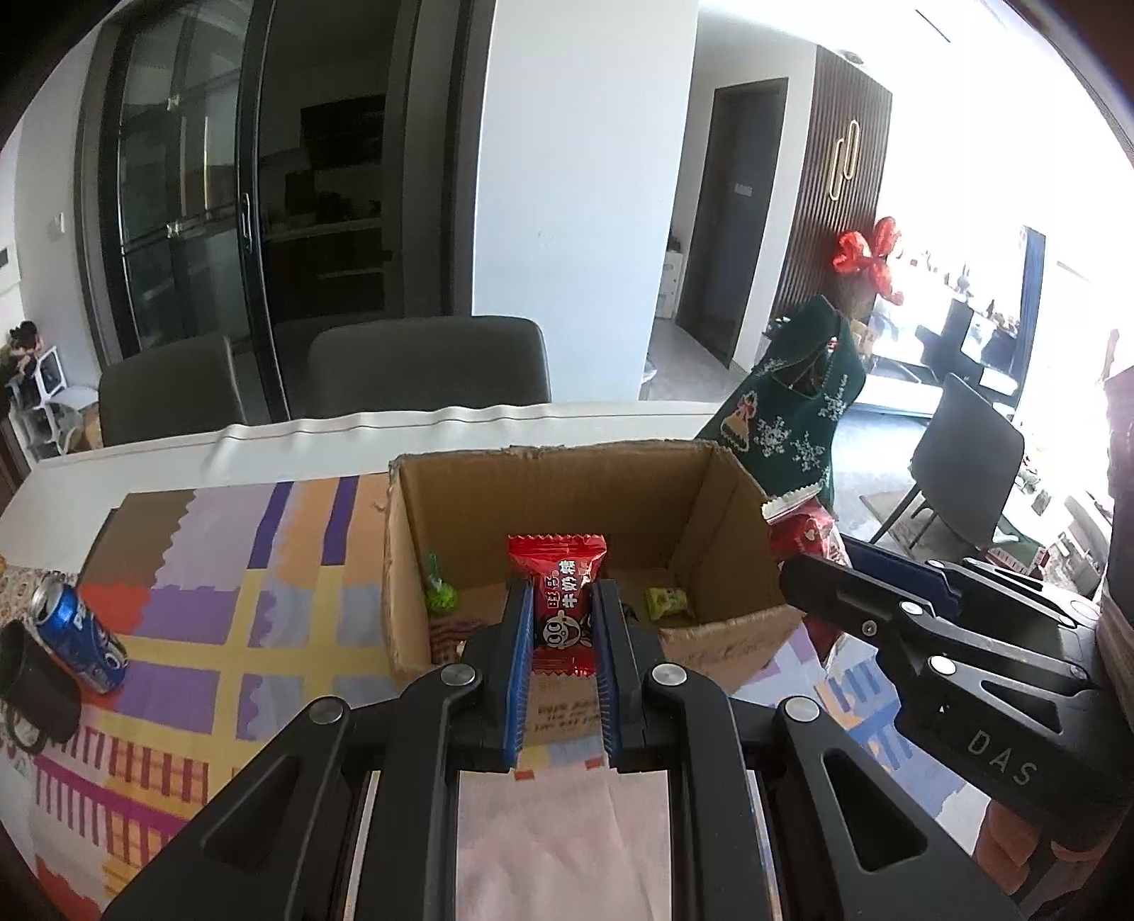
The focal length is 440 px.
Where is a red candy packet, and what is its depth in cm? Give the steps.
Location: (560, 564)
Endpoints: (557, 535), (557, 673)
Size in the image = 673 - 535 = 138 px
Physical size: about 4.2 cm
Distance from the camera = focal length * physical size / size in the image = 440 * 4.2 / 138 = 13.4 cm
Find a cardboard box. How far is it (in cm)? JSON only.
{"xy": [675, 509], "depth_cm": 34.9}
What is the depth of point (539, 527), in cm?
32.6
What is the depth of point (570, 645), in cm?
12.1
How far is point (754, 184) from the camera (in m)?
2.513
